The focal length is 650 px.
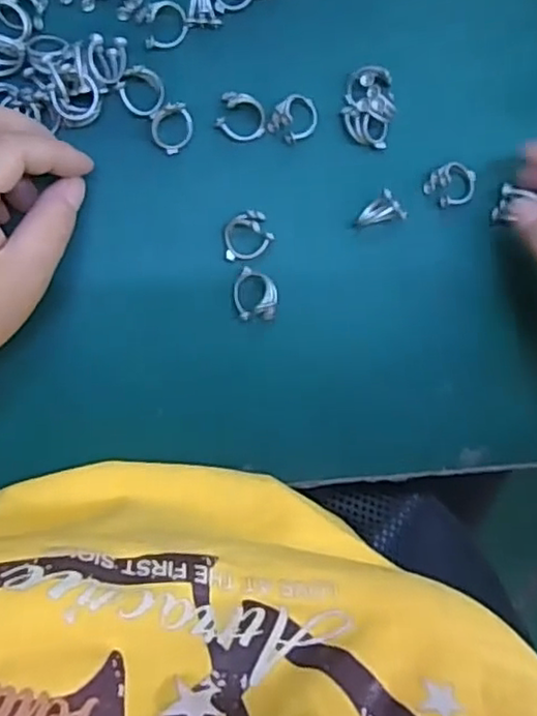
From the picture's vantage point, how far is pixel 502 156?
32.0 cm

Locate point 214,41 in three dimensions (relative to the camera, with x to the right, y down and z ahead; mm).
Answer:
(-26, -152, 293)

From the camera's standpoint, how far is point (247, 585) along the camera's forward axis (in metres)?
0.218

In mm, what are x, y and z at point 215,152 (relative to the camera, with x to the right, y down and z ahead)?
(-26, -100, 303)

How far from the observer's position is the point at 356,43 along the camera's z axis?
0.308 metres

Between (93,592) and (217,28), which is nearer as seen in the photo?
(93,592)

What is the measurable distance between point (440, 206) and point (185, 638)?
0.751 ft

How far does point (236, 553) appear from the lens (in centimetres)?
23.0

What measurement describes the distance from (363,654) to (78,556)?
8.9 cm

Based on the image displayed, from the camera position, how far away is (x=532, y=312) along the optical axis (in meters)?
0.339

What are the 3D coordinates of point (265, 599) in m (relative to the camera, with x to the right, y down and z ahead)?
(-0.001, 0.073, 0.215)

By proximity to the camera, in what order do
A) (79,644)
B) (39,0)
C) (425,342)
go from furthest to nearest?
(425,342) → (39,0) → (79,644)

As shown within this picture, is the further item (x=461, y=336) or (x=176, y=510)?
(x=461, y=336)

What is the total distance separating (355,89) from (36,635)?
0.260 m

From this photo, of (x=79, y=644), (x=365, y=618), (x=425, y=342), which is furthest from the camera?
(x=425, y=342)

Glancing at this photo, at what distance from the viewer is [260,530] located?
0.913 ft

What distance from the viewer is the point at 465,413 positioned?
0.339 m

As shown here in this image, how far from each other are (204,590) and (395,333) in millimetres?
171

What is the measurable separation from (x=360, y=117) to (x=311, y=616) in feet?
0.710

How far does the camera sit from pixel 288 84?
302 millimetres

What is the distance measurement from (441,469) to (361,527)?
0.166 feet

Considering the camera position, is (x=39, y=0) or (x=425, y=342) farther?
(x=425, y=342)

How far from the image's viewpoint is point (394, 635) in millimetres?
212
